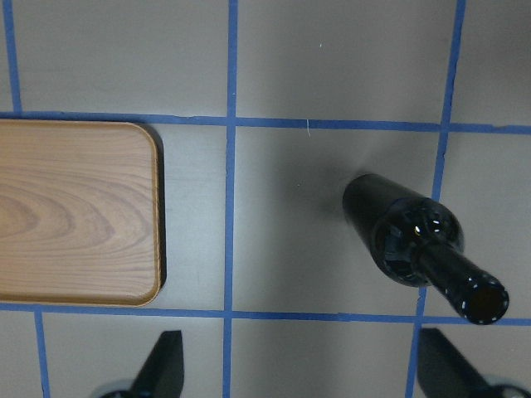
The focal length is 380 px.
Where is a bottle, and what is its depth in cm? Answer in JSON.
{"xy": [411, 235], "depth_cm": 28.6}
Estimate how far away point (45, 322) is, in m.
0.49
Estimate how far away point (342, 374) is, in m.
0.51
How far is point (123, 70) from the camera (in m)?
0.42
